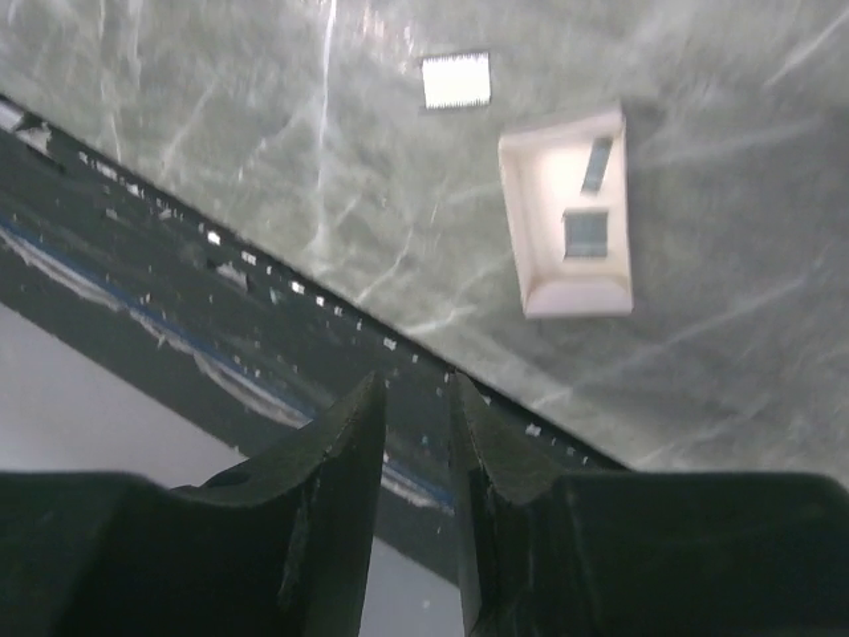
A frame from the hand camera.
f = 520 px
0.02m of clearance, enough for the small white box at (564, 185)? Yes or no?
no
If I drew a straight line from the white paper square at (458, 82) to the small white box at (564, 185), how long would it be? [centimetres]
About 4.0cm, straight-line.
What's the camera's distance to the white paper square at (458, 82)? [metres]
Approximately 0.142m.
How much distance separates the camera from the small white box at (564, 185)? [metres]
It's about 0.143m away.
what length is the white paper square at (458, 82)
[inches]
Estimated 0.8in.
